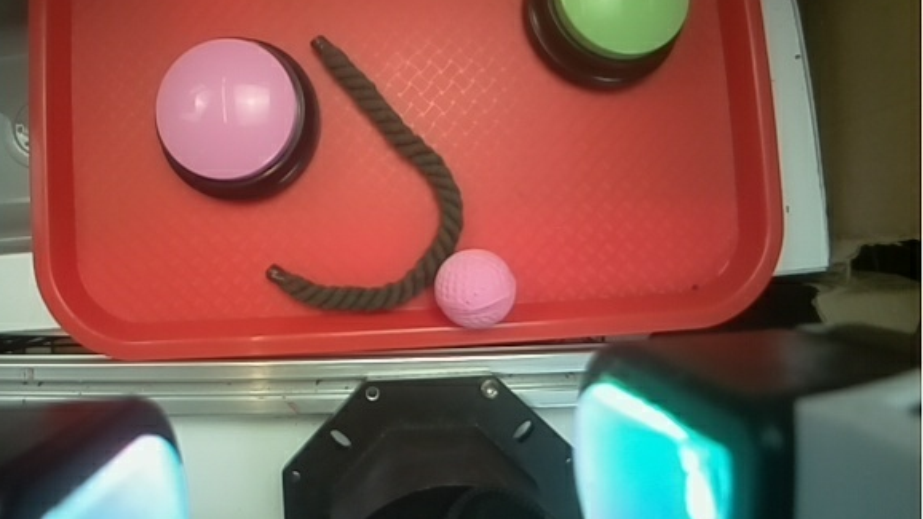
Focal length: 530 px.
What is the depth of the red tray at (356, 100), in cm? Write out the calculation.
Real size ≈ 41.1 cm
Endpoints: (30, 106), (769, 94)
Size in the image = √((769 − 30)² + (106 − 94)²) = 739 px
Distance = focal length × real size ÷ size in the image = 530 × 41.1 ÷ 739 = 29.5 cm
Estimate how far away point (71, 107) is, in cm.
29.3
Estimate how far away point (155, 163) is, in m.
0.293
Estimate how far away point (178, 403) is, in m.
0.285
